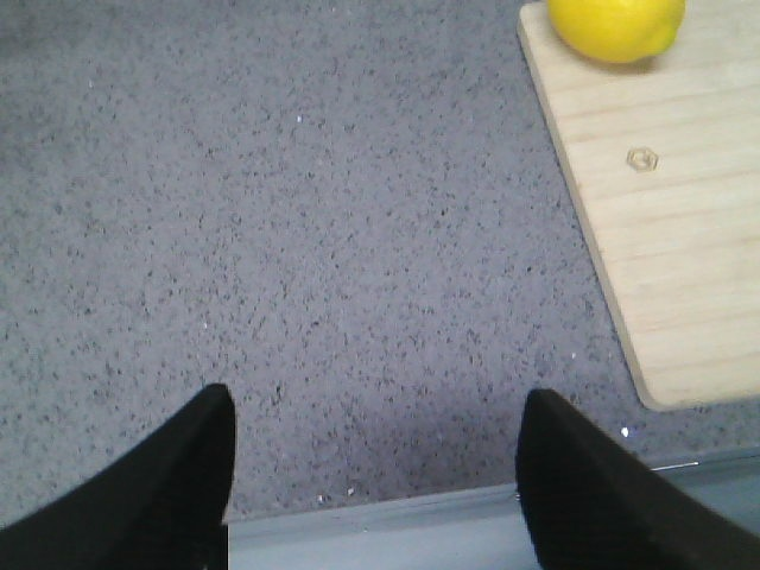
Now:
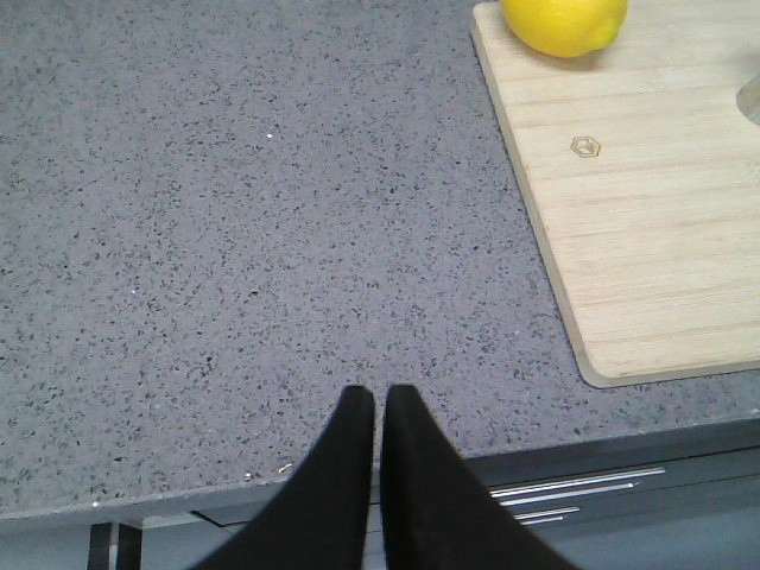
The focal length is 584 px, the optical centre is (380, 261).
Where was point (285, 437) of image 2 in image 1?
[352, 462]
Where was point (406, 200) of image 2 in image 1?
[457, 221]
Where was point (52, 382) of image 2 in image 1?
[141, 414]
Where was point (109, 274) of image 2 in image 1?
[183, 310]
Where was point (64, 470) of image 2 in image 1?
hidden
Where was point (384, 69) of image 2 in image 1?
[429, 82]
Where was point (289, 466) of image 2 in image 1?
[356, 489]
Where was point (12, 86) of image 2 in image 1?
[78, 126]
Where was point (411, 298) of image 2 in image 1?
[466, 324]
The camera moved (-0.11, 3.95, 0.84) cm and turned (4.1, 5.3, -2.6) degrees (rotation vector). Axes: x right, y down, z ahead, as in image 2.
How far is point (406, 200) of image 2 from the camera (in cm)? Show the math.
Match in image 1: (457, 221)
Lens distortion: small
Corrected for the turn = (457, 221) rotated by (-4.1, -5.3, 2.6) degrees = (403, 265)
Disparity in y = 265 - 200 = 65 px
Pixels from centre = 265 - 261 = 4 px
Depth = (focal length * move down - pixels from centre * move ahead) / disparity = (584 * 3.95 - 4 * 0.84) / 65 = (2306.8 - 3.36) / 65 = 2303.44 / 65 = 35.4 cm
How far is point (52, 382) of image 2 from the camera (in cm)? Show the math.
Match in image 1: (141, 414)
Lens distortion: small
Corrected for the turn = (141, 414) rotated by (-4.1, -5.3, 2.6) degrees = (61, 455)
Disparity in y = 455 - 382 = 73 px
Pixels from centre = 455 - 261 = 194 px
Depth = (focal length * move down - pixels from centre * move ahead) / disparity = (584 * 3.95 - 194 * 0.84) / 73 = (2306.8 - 162.96) / 73 = 2143.84 / 73 = 29.4 cm
